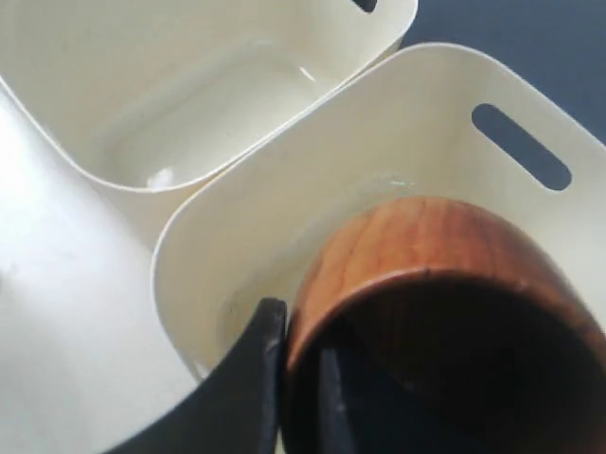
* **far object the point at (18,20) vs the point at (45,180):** the point at (45,180)
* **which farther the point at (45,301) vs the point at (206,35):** the point at (206,35)
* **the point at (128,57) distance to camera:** 37.6 centimeters
